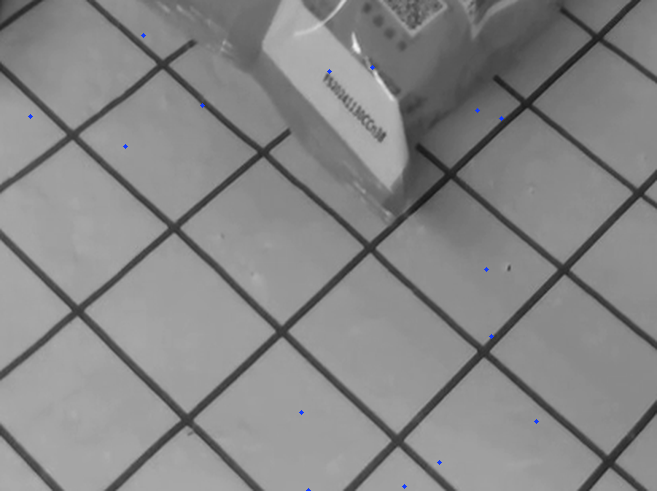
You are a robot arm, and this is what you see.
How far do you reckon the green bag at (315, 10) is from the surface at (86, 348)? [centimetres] ~11.4 centimetres
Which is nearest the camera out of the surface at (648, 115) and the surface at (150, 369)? the surface at (150, 369)
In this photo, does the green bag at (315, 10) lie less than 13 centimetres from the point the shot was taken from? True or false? false
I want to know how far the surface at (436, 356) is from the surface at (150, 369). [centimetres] ~8.4 centimetres
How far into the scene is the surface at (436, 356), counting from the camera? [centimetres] ~28.3 centimetres
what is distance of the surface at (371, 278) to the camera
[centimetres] ~29.2 centimetres
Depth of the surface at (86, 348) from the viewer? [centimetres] ~27.5 centimetres
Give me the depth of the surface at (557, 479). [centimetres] ~27.1 centimetres
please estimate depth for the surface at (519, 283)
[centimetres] ~29.6 centimetres
